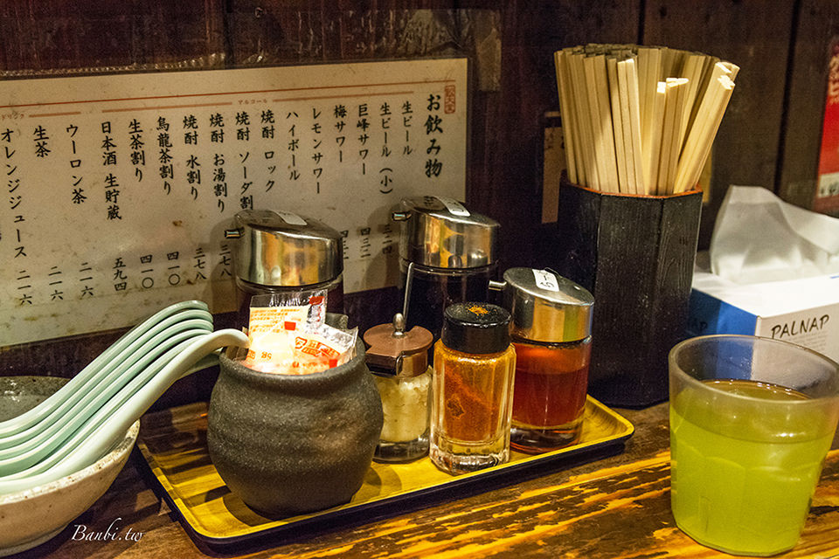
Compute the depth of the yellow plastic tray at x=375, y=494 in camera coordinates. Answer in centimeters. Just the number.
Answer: 71.4
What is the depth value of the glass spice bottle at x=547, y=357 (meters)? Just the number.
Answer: 0.746
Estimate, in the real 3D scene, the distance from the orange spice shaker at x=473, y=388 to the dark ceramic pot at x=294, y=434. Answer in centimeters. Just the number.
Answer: 11.4
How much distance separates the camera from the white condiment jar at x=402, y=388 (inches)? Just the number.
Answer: 29.0
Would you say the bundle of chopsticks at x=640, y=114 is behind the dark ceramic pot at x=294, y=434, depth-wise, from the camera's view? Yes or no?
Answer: yes
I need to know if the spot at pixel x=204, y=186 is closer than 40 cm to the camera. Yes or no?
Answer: no
